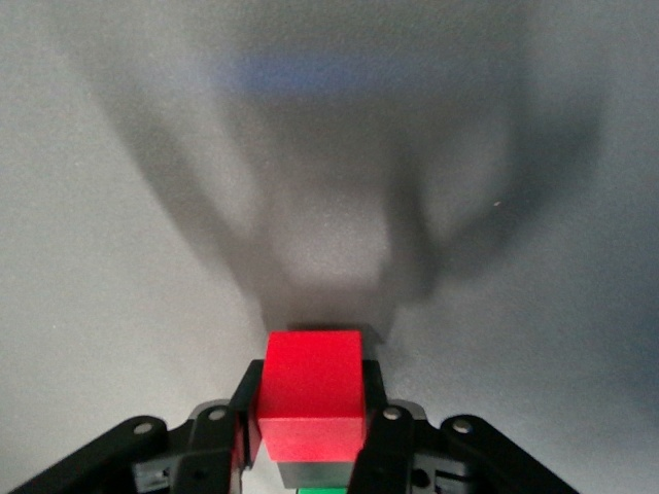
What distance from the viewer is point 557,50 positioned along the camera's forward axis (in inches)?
3.93

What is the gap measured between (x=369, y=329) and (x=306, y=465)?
71mm

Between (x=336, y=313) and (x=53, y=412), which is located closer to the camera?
(x=336, y=313)

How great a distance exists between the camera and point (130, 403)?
0.191 meters

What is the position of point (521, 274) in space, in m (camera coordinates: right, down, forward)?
(0.066, 0.009, 0.139)

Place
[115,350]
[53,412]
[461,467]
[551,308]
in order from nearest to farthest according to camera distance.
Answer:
[461,467], [551,308], [115,350], [53,412]

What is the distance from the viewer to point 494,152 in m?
0.115

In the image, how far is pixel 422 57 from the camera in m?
0.102

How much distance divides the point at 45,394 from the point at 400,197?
0.192 meters

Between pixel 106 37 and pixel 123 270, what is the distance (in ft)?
0.256

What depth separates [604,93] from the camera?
0.105 metres

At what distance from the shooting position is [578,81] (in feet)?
0.340

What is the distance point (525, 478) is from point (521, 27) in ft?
0.351

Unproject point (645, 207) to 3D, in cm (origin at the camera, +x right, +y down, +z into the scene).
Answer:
(9.8, -1.3, 12.3)

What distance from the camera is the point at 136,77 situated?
108mm

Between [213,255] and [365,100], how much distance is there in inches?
2.89

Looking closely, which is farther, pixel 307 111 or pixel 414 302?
pixel 414 302

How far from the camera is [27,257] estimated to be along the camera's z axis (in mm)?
144

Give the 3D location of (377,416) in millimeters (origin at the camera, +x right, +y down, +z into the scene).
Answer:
(13, 49, 116)

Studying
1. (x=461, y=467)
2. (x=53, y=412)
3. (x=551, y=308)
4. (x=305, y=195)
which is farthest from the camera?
(x=53, y=412)

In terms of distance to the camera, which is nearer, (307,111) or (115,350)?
(307,111)

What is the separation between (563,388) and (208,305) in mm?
155

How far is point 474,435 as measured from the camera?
10.4 centimetres
